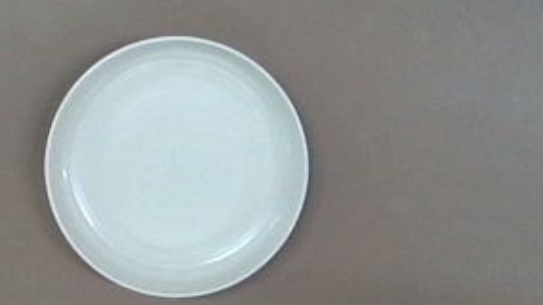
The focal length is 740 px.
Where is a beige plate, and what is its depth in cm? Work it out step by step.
Pixel: (174, 164)
Edge pixels: (60, 109), (293, 226)
Span in the image = sqrt((293 - 60)^2 + (226 - 109)^2) = 261 px
Real span: about 20.1 cm
Distance = focal length * real span / span in the image = 740 * 20.1 / 261 = 57.0 cm
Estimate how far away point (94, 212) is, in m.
0.58
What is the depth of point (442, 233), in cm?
59.0
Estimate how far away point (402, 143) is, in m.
0.58
